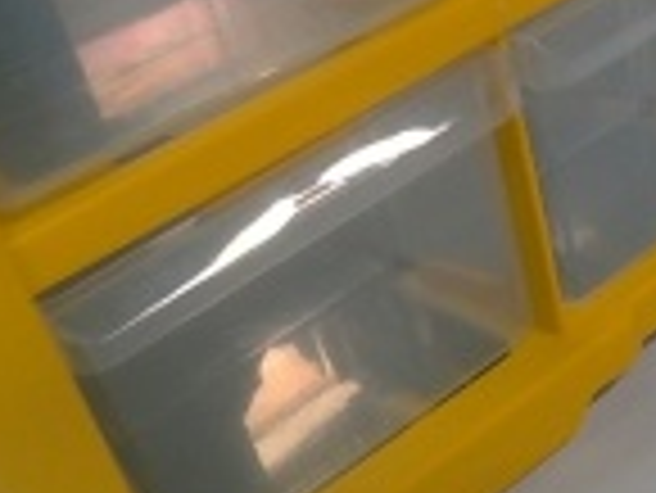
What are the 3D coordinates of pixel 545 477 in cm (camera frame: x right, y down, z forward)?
(5.5, 5.9, 24.9)

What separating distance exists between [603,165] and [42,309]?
6.24 inches

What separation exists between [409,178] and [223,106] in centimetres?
4.2

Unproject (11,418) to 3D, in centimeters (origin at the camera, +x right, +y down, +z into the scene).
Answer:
(-5.6, 3.0, 16.9)

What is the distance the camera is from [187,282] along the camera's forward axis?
7.32 inches

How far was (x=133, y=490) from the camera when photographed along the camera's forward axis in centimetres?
20.1

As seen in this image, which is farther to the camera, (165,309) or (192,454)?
(192,454)

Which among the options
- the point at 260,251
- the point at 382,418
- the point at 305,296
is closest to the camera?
the point at 260,251

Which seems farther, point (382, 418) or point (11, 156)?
point (382, 418)

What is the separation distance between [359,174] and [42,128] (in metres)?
0.066

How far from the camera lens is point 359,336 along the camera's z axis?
0.753ft

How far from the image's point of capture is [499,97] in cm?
22.2

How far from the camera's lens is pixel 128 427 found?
19.8cm

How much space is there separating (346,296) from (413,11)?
2.52 inches

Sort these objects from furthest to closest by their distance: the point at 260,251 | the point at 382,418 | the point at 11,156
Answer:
the point at 382,418, the point at 260,251, the point at 11,156

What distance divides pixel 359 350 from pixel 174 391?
1.91 inches

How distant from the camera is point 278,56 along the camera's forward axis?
20.0 centimetres

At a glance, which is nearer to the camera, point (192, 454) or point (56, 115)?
point (56, 115)

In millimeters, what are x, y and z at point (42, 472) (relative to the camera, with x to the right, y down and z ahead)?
(-52, 41, 174)

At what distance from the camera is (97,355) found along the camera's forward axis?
6.88 inches

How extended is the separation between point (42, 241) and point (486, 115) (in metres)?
0.102

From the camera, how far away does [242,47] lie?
7.70 inches

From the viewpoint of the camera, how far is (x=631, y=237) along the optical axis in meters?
0.278
